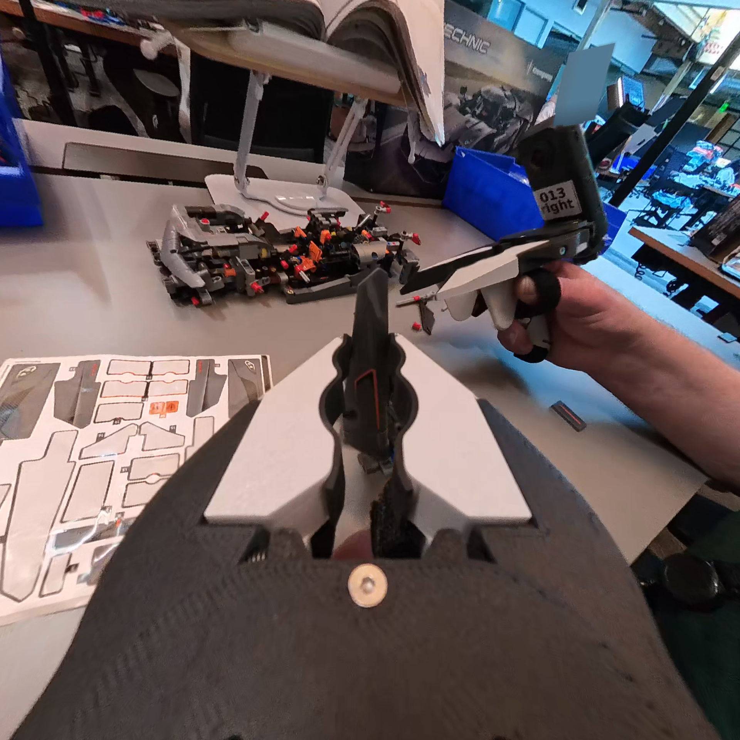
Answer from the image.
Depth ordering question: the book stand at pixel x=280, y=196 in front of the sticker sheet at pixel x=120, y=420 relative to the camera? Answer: No.
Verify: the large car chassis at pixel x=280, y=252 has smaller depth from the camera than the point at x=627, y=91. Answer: Yes.
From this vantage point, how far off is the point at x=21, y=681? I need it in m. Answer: 0.117 metres.
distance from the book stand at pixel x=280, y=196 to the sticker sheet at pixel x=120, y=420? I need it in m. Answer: 0.383 metres.
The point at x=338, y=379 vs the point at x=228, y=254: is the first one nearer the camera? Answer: Yes.
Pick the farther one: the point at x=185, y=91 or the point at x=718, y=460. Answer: The point at x=185, y=91.
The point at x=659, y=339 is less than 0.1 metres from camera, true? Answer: No.
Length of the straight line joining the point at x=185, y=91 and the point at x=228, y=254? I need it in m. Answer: 1.094 metres.
